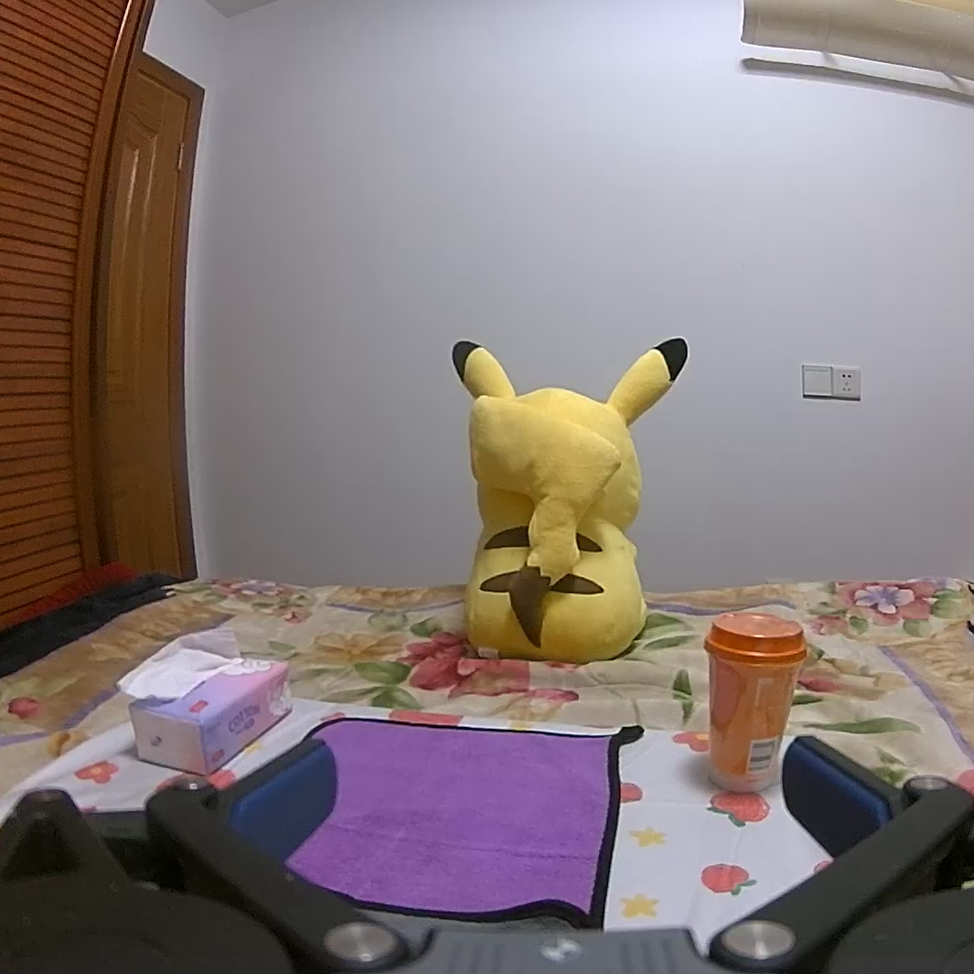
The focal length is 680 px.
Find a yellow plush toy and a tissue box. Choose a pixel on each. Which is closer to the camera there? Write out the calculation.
Yellow plush toy: at (557, 584), depth ≈ 85.4 cm
Tissue box: at (191, 733), depth ≈ 51.4 cm
Comparison: 51.4 < 85.4
Closer to the camera: tissue box
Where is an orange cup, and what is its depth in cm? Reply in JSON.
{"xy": [754, 650], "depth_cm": 50.0}
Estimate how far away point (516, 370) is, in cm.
183.0
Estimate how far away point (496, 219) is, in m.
1.730
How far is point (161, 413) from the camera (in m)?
1.814
